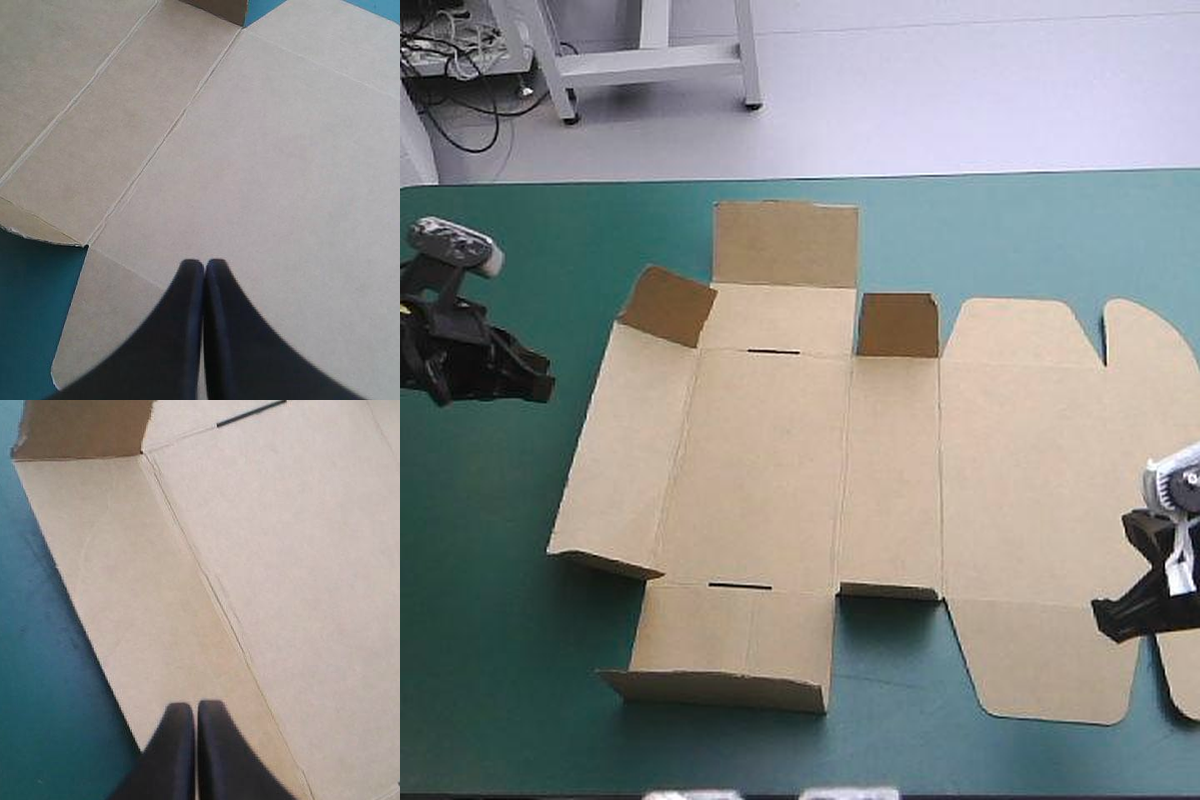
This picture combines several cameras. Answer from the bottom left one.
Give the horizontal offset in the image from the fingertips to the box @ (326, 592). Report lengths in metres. Right by 0.097 metres.
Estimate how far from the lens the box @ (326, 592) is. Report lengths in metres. Approximately 0.355 metres.
